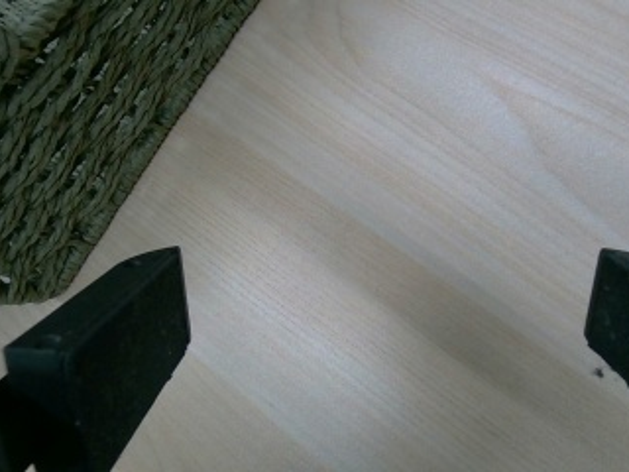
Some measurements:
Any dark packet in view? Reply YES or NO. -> NO.
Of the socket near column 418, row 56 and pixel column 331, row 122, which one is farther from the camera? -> Not in view.
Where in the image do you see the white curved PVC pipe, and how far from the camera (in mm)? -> No white curved PVC pipe in view.
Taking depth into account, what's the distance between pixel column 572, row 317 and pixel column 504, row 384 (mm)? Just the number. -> 32
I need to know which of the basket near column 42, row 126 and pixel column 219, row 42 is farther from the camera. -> pixel column 219, row 42
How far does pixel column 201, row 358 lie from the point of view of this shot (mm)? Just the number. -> 173
